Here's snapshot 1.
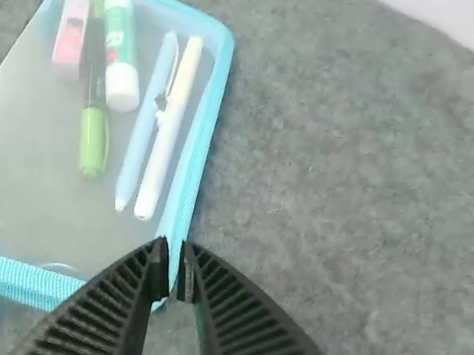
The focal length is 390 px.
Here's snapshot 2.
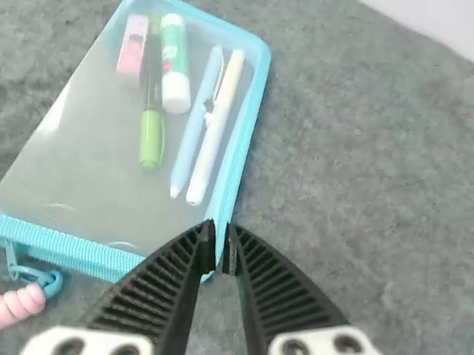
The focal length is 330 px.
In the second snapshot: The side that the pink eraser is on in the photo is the left.
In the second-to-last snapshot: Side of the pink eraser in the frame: left.
